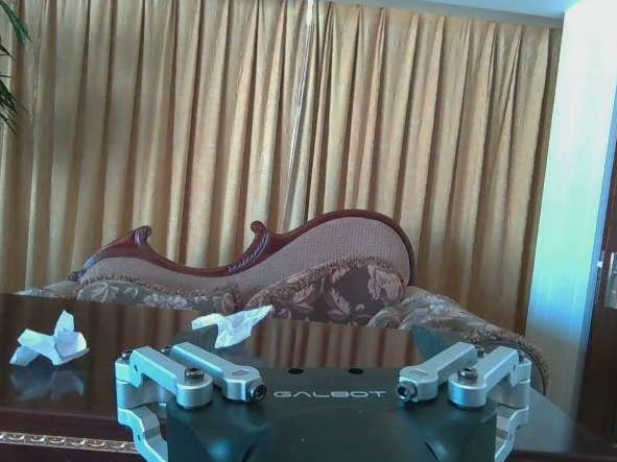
how far away is the tissue at 50,345 from the camera in this shot
(A) 0.14 metres
(B) 0.27 metres
(C) 0.98 metres
(D) 0.52 metres
D
Where along the depth axis is the spot at pixel 10,73, counting from the camera?
(A) 0.70 metres
(B) 1.29 metres
(C) 4.43 metres
(D) 2.39 metres
D
How far into the scene is the spot at pixel 209,112, counting from the camera?
(A) 11.53 metres
(B) 5.37 metres
(C) 2.50 metres
(D) 24.77 metres
C
